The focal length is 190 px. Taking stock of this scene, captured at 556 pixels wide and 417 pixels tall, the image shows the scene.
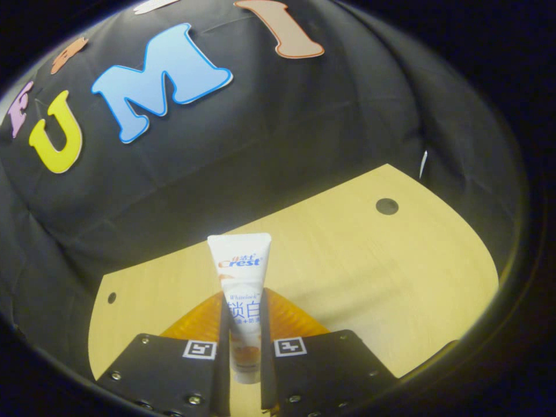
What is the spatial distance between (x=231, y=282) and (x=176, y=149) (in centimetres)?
41.0

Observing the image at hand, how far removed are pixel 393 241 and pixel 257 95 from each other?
0.464 meters

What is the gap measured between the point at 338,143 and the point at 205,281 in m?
0.539

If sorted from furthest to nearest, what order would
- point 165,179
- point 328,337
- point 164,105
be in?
point 165,179 → point 164,105 → point 328,337

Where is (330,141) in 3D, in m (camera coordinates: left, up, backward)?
(-0.158, 0.215, -0.486)

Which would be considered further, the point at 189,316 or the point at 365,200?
the point at 365,200

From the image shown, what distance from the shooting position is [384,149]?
0.536 metres

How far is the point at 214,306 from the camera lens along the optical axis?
0.344 feet

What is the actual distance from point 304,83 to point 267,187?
34.8 centimetres

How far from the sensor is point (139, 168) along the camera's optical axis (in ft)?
1.263

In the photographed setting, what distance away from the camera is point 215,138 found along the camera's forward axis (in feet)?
1.317

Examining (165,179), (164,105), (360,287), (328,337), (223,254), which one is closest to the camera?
(328,337)

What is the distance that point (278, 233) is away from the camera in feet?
1.410

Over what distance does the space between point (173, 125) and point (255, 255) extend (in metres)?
0.413

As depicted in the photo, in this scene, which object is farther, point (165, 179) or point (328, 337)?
point (165, 179)

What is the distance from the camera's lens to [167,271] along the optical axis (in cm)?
40.1

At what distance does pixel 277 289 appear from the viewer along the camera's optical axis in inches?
12.29

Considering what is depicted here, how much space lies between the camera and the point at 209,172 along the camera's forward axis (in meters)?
0.448

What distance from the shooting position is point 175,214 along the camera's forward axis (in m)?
0.489

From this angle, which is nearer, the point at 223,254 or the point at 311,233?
the point at 223,254

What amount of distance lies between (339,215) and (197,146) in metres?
0.387

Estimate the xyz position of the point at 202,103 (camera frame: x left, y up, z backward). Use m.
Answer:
(0.159, 0.279, -0.342)

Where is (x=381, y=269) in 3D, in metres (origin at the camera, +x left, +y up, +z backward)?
(-0.194, -0.119, -0.284)
